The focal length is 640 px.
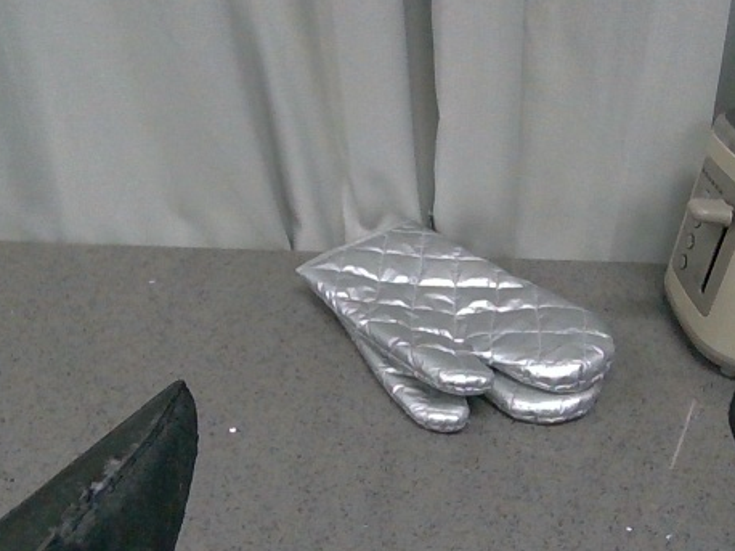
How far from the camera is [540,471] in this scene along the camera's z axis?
17.53 inches

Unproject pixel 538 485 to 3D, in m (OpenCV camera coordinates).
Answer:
(0.118, 0.145, 0.434)

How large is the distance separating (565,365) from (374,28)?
32.9 cm

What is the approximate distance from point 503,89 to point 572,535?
37.9cm

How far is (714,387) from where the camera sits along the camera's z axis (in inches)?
20.36

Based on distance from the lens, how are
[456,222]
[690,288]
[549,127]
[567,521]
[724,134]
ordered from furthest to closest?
[456,222]
[549,127]
[690,288]
[724,134]
[567,521]

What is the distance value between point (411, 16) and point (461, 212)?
19.4cm

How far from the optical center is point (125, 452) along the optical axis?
0.081m

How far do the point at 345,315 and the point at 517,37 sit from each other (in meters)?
0.285

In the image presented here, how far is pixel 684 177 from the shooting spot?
61.7 cm

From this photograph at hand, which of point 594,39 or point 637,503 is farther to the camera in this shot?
point 594,39

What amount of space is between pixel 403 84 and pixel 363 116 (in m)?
0.048

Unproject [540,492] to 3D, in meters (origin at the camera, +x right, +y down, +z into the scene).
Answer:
(0.117, 0.147, 0.429)

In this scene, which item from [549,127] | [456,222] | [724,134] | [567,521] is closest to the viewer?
[567,521]

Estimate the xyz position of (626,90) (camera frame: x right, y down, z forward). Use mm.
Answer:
(241, -171, 583)

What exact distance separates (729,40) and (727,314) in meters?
0.257

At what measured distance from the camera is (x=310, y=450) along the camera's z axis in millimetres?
462

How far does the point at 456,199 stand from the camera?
2.108ft

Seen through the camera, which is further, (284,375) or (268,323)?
(268,323)

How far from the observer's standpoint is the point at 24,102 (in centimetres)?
63.1

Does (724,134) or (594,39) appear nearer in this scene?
(724,134)

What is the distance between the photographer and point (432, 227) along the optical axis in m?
0.680

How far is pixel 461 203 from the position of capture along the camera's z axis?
2.112 feet
